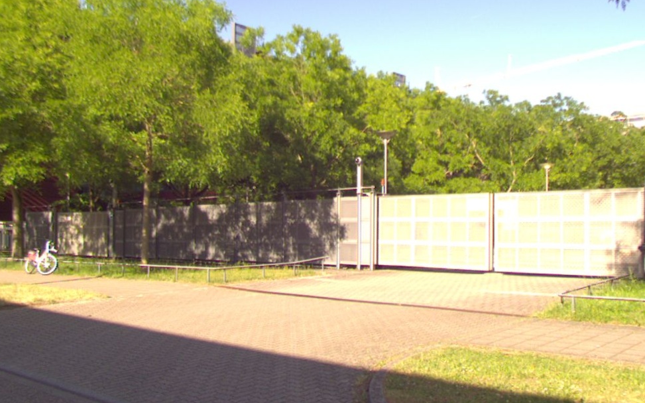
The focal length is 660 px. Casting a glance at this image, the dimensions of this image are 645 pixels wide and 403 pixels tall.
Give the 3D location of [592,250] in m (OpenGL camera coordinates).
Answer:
(6.49, -1.13, -15.68)

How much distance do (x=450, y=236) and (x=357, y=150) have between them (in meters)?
5.59

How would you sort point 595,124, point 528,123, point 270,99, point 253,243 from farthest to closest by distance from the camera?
point 595,124
point 528,123
point 270,99
point 253,243

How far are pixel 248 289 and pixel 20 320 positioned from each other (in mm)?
5005

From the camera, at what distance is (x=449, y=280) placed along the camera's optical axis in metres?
15.5

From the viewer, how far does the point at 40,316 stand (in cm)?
1091

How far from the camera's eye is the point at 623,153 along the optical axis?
3858cm

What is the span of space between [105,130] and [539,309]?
12.9 metres

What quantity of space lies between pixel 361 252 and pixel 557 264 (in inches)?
239

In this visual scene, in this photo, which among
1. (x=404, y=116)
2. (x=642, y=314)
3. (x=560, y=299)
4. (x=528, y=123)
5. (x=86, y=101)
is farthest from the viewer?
(x=528, y=123)

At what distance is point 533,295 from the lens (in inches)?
483

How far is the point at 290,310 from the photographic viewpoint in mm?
11109

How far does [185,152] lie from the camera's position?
57.4ft

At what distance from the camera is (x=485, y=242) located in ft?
57.6

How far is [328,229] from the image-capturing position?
2123 cm

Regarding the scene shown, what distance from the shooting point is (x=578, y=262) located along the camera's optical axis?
15894mm

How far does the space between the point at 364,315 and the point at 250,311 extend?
194 centimetres

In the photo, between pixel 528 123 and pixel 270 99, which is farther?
pixel 528 123

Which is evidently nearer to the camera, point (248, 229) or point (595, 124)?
point (248, 229)

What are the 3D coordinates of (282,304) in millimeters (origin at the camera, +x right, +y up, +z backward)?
(-707, -1794, -11843)

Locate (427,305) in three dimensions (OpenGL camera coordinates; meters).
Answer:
(1.78, -1.73, -11.17)

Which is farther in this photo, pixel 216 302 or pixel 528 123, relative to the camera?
pixel 528 123

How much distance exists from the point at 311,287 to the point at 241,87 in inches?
235
